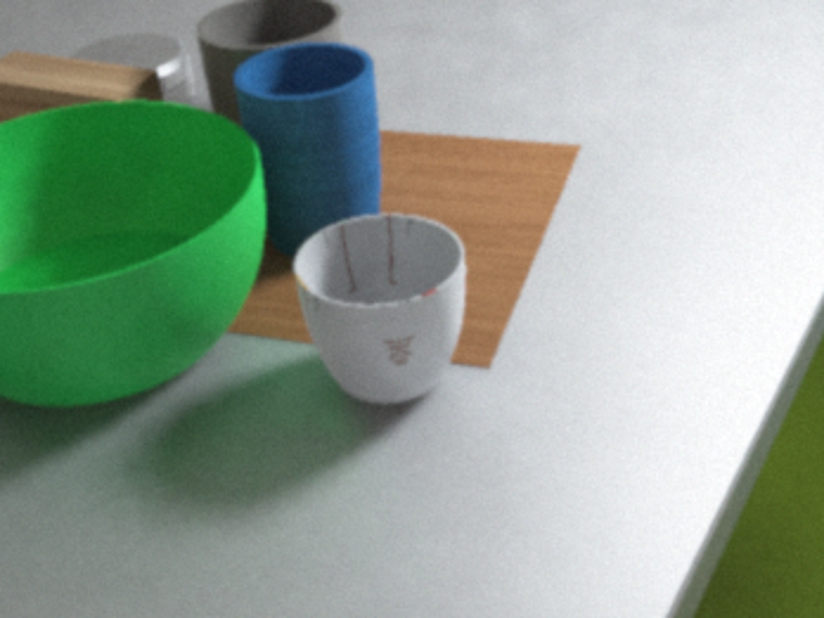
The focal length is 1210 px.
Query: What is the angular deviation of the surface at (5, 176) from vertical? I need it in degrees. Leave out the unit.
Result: 8
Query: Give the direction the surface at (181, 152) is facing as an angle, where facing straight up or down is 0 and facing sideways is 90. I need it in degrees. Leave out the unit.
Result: 83
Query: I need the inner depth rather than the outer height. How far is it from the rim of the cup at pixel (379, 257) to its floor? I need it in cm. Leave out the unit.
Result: 5.4
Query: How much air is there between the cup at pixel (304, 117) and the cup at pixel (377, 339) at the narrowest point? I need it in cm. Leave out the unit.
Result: 5.9
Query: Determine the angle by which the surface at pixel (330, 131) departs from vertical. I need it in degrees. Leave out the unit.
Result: 1
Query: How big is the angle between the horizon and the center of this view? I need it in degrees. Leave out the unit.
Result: 35
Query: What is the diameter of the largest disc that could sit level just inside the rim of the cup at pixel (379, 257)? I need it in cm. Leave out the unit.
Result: 7.0
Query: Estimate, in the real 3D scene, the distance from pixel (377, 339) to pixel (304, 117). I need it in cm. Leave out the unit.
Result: 13.7
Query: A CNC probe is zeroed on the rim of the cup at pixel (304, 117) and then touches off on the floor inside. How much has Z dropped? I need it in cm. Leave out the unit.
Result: 9.2
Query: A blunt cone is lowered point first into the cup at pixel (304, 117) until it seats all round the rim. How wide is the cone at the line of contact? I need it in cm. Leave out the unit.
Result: 6.3
